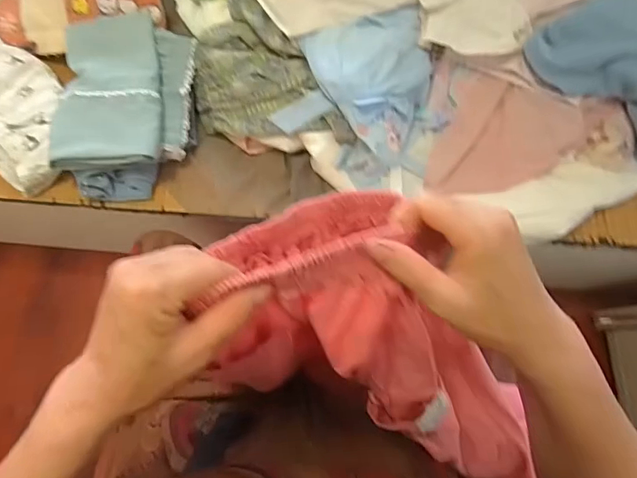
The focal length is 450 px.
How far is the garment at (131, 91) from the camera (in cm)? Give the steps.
Endpoints: (122, 14), (122, 165)
Actual span ≈ 23.5 cm
Span in pixels = 165 - 14 = 151 px
Depth = focal length × actual span / span in pixels = 450 × 23.5 / 151 = 70.0 cm
